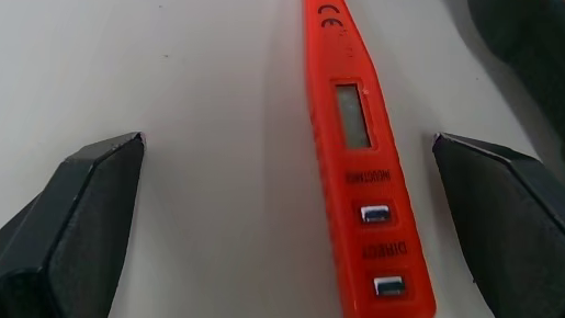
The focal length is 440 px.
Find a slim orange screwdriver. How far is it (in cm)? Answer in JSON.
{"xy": [385, 292], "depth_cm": 7.9}
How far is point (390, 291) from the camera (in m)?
0.079
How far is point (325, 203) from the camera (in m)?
0.097
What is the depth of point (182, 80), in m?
0.108
